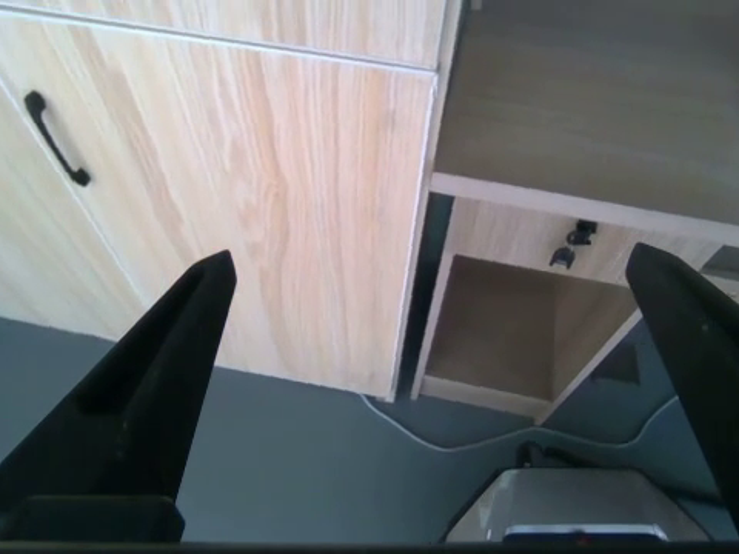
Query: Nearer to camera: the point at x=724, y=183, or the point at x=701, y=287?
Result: The point at x=701, y=287.
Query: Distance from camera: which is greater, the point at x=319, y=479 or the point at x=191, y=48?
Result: The point at x=319, y=479.
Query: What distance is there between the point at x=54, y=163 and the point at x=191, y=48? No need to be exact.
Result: About 31 cm.
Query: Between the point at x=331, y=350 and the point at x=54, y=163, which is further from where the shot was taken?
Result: The point at x=331, y=350.
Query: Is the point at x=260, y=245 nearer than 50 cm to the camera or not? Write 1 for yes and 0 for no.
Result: 0
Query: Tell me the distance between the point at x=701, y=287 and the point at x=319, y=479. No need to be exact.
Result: About 104 cm.
